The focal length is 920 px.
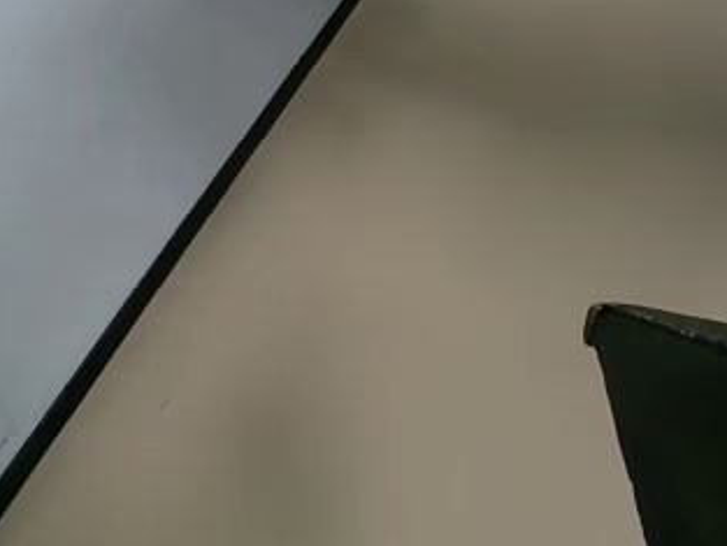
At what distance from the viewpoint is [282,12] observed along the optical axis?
255 mm

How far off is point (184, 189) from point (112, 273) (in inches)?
1.20

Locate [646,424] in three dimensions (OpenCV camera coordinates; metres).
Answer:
(0.028, 0.015, 0.099)

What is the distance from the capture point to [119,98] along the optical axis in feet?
0.695

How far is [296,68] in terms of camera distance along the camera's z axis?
25.3cm

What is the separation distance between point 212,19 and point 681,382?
18.0 cm

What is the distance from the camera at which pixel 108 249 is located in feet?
0.653

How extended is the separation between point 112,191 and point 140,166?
0.036 feet

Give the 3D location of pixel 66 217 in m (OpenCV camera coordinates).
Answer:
(-0.065, -0.012, 0.194)

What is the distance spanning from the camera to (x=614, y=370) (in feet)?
0.349

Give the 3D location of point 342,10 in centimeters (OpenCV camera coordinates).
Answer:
(-0.6, -7.7, 27.0)

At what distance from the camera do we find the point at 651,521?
99 millimetres

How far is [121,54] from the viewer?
0.215 m

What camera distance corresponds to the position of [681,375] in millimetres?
91

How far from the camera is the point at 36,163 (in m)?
0.192
